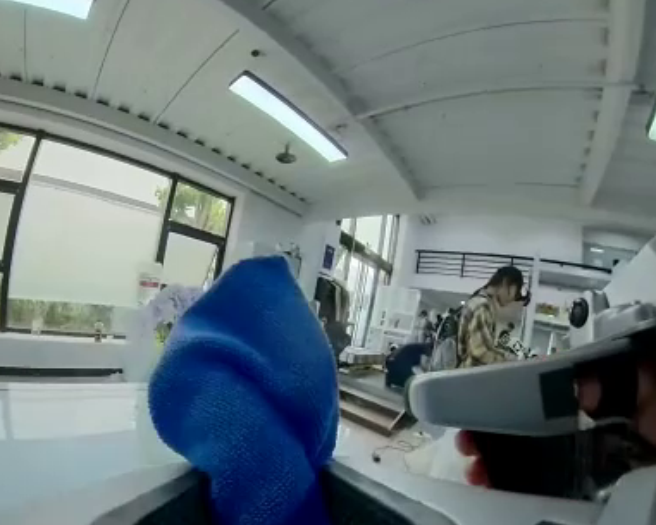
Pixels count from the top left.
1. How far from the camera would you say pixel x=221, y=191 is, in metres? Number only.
3.67
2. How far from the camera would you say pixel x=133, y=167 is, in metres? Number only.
2.69
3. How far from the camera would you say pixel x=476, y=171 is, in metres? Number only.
2.87
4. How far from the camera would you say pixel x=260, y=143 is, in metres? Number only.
3.02
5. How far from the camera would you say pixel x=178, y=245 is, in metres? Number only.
3.15
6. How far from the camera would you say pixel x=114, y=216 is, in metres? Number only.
2.49
